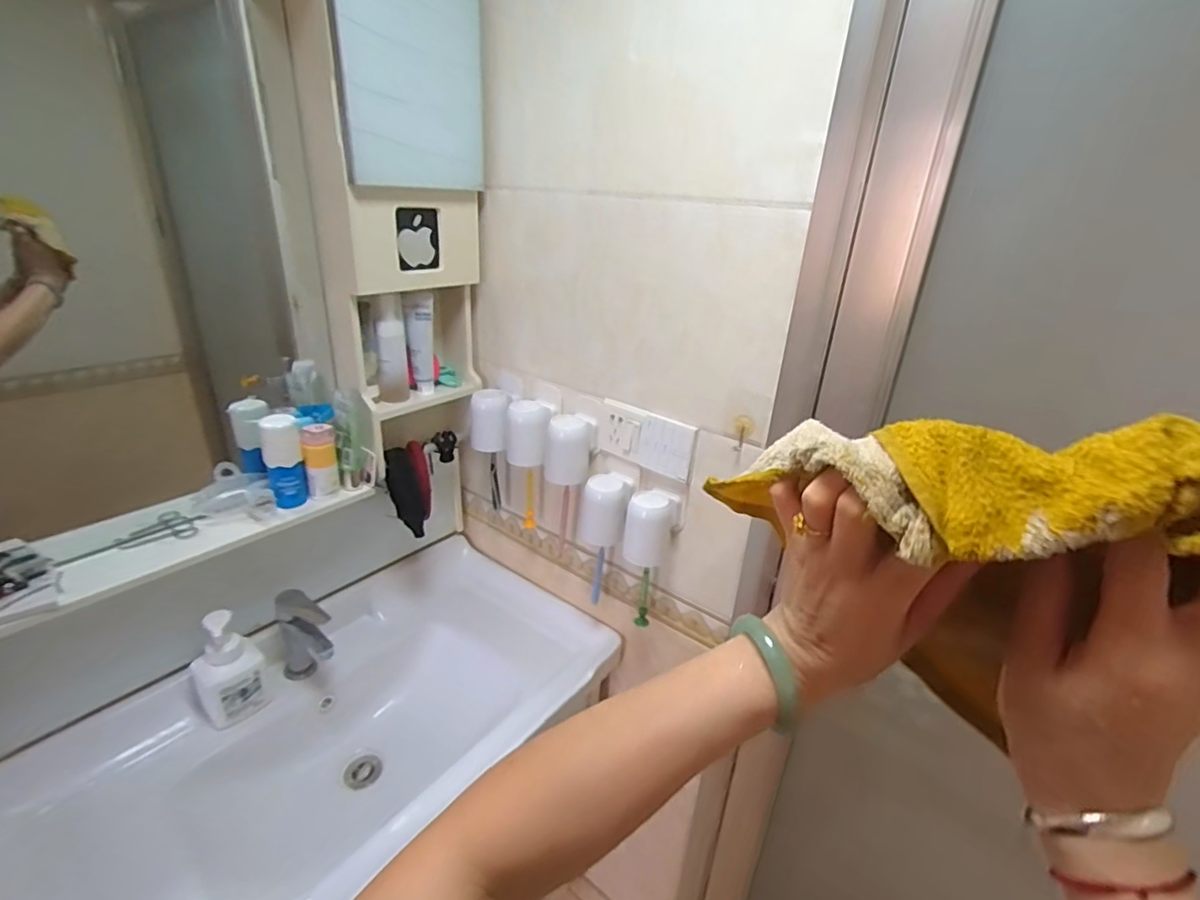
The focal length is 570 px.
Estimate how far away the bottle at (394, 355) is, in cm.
93.7
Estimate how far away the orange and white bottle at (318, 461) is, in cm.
90.1
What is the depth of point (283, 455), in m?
0.84
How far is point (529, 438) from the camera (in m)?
0.96
